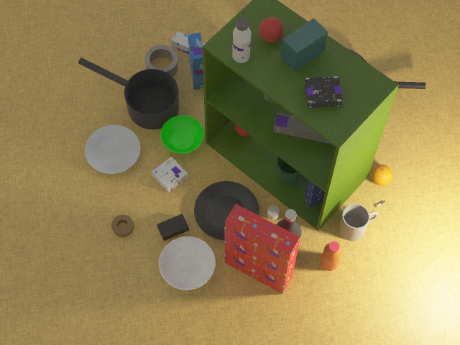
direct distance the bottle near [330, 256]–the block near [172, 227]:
0.48 m.
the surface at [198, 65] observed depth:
2.74 m.
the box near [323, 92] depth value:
2.21 m.
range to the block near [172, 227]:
2.61 m.
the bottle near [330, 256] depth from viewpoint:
2.50 m.
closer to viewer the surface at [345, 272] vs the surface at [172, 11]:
The surface at [345, 272].
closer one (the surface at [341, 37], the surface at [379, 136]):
The surface at [379, 136].
